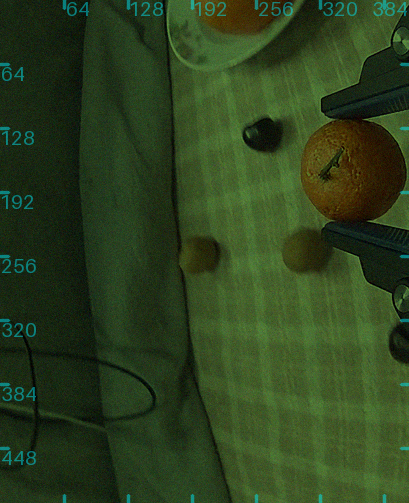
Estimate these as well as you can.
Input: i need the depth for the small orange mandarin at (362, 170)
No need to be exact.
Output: 103 mm
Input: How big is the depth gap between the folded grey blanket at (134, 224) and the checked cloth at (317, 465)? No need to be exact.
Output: 91 mm
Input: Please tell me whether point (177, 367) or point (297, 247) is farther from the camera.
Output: Point (177, 367)
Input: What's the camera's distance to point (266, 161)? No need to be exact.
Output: 244 mm
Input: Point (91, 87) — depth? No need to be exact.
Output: 331 mm
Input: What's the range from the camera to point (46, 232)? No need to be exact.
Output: 311 mm
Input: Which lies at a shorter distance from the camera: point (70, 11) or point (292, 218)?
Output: Point (292, 218)
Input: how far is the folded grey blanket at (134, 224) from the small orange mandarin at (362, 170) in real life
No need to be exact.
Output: 226 mm
